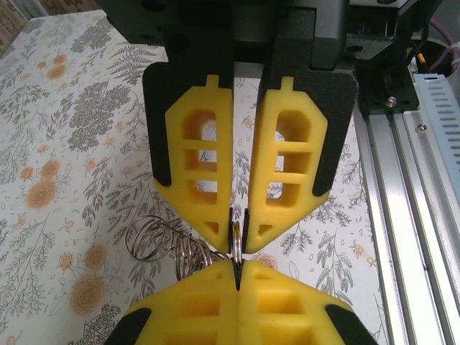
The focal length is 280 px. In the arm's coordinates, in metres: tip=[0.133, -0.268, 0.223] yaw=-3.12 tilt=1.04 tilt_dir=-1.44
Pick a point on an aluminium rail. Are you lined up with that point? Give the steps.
Aluminium rail: at (406, 186)
Where the gripper would land if it went straight down: (275, 326)
Offset right in the picture ~ 0.161 m
Offset up in the picture ~ 0.138 m
Picture right, in the arm's axes = (cos(yaw), sin(yaw)) = (cos(-3.12), sin(-3.12)) = (-1.000, -0.022)
Picture up, in the arm's axes = (-sin(yaw), cos(yaw)) = (0.022, -1.000)
Move = offset right * picture right + offset up * picture up = 0.161 * (-1.000, -0.022) + 0.138 * (0.022, -1.000) = (-0.158, -0.142) m
New position = tip + move = (0.133, -0.268) + (-0.158, -0.142) = (-0.025, -0.410) m
Length of the move = sqrt((-0.158)**2 + (-0.142)**2) = 0.212 m
Lined up (within 0.02 m)? 0.212 >= 0.02, so no
